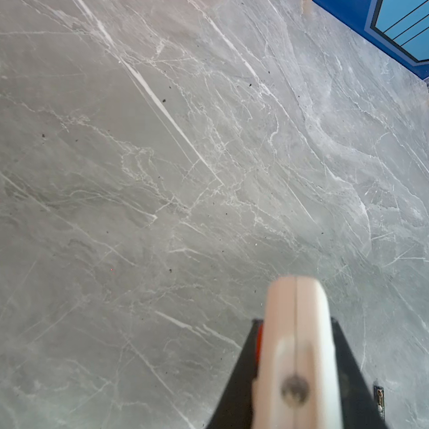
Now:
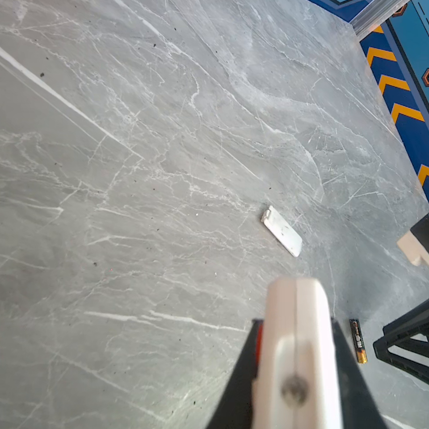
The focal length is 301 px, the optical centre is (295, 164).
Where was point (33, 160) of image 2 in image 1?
[144, 171]
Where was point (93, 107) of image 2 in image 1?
[194, 133]
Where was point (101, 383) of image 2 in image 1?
[155, 379]
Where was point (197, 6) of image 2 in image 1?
[290, 54]
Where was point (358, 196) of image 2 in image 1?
[403, 259]
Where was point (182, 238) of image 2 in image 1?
[240, 263]
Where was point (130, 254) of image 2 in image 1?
[198, 269]
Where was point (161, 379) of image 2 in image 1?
[200, 390]
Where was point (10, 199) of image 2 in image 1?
[122, 200]
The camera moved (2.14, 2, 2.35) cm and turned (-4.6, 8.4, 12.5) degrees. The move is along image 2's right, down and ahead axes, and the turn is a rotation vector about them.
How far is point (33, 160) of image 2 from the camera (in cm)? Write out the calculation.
Same point in image 1: (144, 171)
Lens distortion: small
Corrected for the turn = (144, 171) rotated by (4.6, -8.4, -12.5) degrees = (88, 187)
Disparity in x = 88 - 33 = 55 px
Pixels from centre = 88 - 295 = -207 px
Depth = (focal length * move right - pixels from centre * move ahead) / disparity = (301 * 2.14 - (-207) * 2.35) / 55 = (644.14 - (-486.45)) / 55 = 1130.59 / 55 = 20.6 cm
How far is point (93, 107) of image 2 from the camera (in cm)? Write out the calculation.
Same point in image 1: (194, 133)
Lens distortion: small
Corrected for the turn = (194, 133) rotated by (4.6, -8.4, -12.5) degrees = (134, 135)
Disparity in x = 134 - 93 = 41 px
Pixels from centre = 134 - 295 = -161 px
Depth = (focal length * move right - pixels from centre * move ahead) / disparity = (301 * 2.14 - (-161) * 2.35) / 41 = (644.14 - (-378.35)) / 41 = 1022.49 / 41 = 24.9 cm
